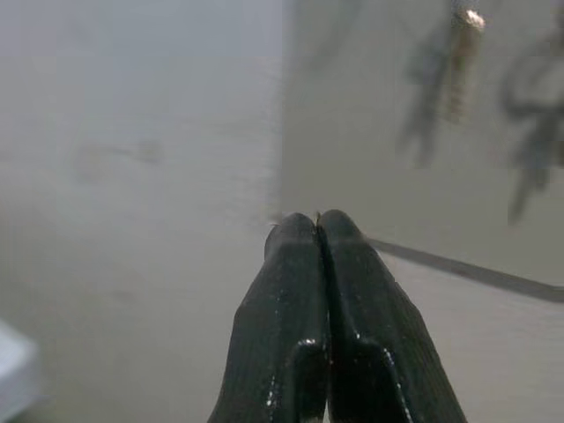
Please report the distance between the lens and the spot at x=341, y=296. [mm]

About 65 millimetres

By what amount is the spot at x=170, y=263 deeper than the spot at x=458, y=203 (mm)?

About 158 millimetres

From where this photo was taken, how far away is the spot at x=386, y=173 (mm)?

About 245 millimetres

